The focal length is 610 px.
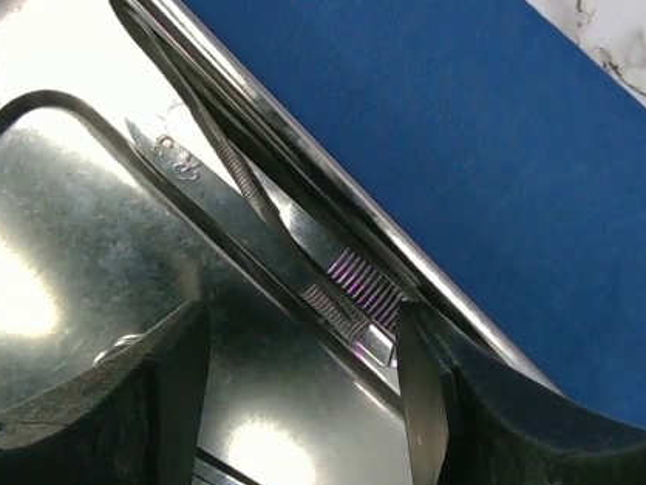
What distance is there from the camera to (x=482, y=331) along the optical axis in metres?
0.13

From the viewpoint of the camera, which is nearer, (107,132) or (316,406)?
(107,132)

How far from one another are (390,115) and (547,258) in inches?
2.49

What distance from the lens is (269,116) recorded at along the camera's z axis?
12.1 cm

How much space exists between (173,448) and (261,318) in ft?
0.22

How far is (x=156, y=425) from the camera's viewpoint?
9.7 cm

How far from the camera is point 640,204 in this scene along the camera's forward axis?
0.587ft

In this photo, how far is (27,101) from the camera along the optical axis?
15.5 centimetres

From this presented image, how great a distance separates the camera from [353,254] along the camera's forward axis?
0.16m

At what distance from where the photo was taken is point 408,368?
4.90 inches

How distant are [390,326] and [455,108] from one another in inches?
2.50

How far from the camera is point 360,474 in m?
0.18

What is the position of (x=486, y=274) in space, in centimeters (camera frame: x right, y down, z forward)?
(4.7, 0.9, 17.7)

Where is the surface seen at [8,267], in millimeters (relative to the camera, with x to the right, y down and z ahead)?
(-83, 7, 161)

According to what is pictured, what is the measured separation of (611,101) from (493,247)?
0.05 m

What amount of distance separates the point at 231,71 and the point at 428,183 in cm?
7.3

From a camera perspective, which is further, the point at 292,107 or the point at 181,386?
the point at 292,107

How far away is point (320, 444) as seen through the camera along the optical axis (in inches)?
7.12

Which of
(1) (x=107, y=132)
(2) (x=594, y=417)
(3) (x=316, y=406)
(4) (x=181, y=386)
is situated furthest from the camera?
(3) (x=316, y=406)

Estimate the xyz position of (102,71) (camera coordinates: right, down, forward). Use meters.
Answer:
(-0.056, -0.044, 0.156)

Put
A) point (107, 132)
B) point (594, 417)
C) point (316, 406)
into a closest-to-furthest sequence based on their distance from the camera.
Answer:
point (594, 417), point (107, 132), point (316, 406)

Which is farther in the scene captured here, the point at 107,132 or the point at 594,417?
the point at 107,132

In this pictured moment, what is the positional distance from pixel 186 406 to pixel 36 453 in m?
0.06
